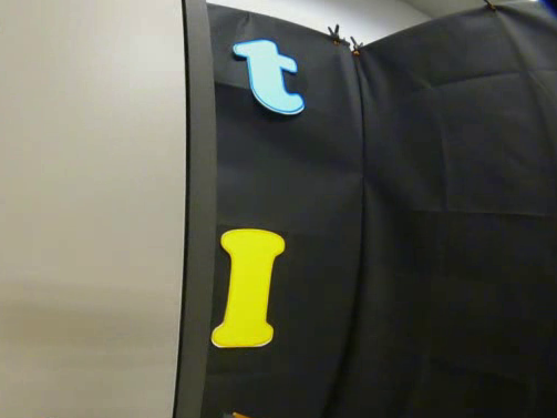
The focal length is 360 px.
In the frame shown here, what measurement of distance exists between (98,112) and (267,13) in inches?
44.09

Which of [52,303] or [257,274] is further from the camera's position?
[257,274]

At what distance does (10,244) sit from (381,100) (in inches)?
42.59

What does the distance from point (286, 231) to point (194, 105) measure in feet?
2.297

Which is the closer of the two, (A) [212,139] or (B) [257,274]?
(A) [212,139]

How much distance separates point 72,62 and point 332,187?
0.846 m

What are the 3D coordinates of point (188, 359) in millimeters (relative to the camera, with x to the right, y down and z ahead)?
(-51, 107, 200)

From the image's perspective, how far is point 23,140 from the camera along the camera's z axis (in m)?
0.159

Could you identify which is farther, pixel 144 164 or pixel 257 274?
pixel 257 274

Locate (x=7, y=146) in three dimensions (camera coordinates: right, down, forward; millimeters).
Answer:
(-144, -47, 154)

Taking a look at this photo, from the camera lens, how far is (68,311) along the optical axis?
163 mm

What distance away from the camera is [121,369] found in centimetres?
17.6

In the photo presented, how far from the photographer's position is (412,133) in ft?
3.045

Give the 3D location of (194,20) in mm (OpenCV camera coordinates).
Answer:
(-44, -159, 226)

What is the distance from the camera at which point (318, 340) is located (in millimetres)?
924

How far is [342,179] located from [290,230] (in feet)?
0.784

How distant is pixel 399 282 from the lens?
88.3 centimetres

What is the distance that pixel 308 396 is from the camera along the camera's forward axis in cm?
90.5

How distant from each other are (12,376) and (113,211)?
0.426ft

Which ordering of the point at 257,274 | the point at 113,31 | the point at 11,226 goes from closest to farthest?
the point at 11,226
the point at 113,31
the point at 257,274

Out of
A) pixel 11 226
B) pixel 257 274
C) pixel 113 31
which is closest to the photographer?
pixel 11 226

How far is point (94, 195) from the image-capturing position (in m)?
0.178

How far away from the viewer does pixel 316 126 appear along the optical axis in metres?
0.985
